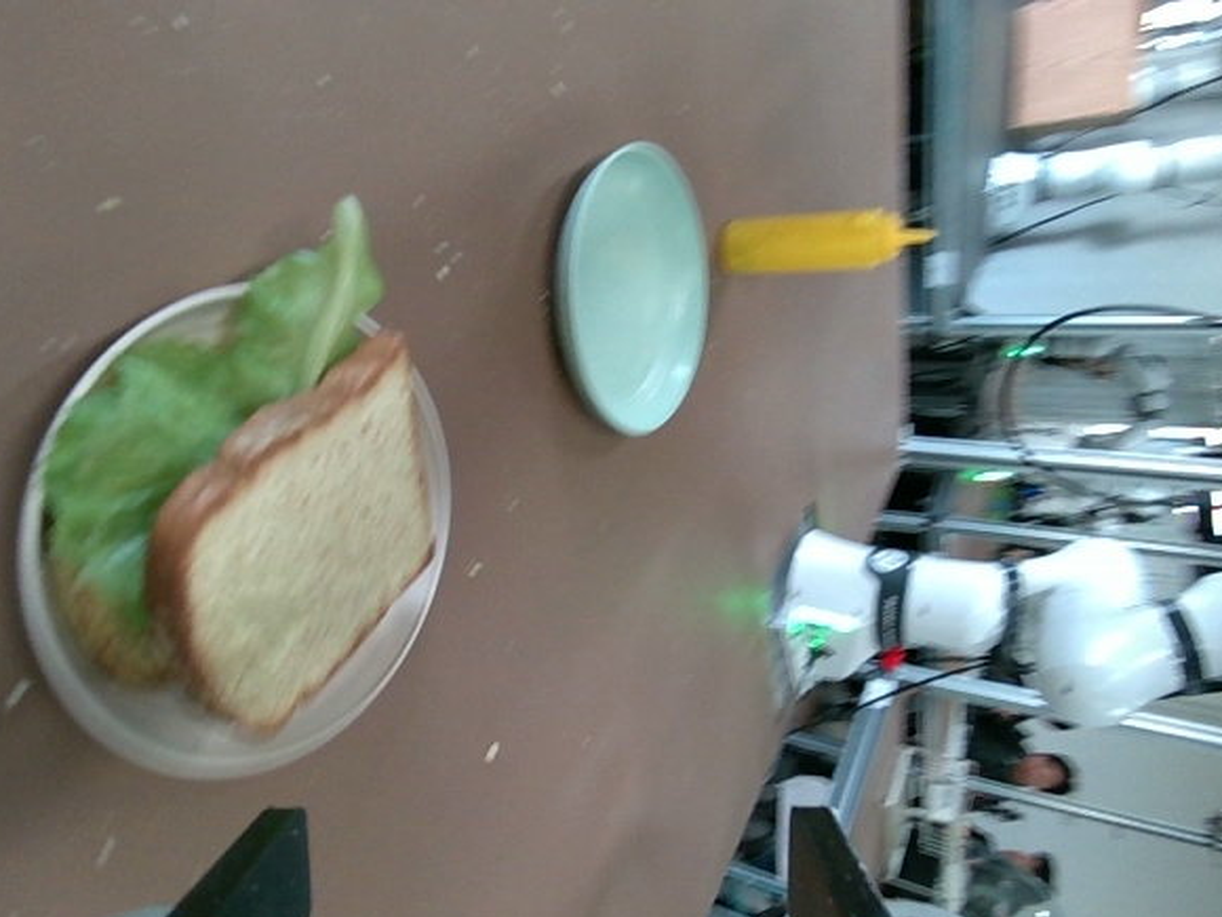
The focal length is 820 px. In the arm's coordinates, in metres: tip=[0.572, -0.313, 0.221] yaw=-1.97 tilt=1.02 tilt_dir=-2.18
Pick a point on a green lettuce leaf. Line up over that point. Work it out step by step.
Green lettuce leaf: pixel (171, 399)
Where the gripper would land: (17, 616)
Offset right in the picture ≈ 0.047 m
Offset up in the picture ≈ 0.071 m
Picture right, in the arm's axes = (cos(yaw), sin(yaw)) = (cos(-1.97), sin(-1.97)) = (-0.389, -0.921)
Picture up, in the arm's axes = (-sin(yaw), cos(yaw)) = (0.921, -0.389)
Move = offset right × picture right + offset up × picture up = 0.047 × (-0.389, -0.921) + 0.071 × (0.921, -0.389) = (0.047, -0.071) m
Goal = tip + move = (0.572, -0.313) + (0.047, -0.071) = (0.619, -0.384) m
Length of the move = √(0.047² + (-0.071)²) = 0.085 m
Already lined up (within 0.02 m)? 0.085 ≥ 0.02, so no
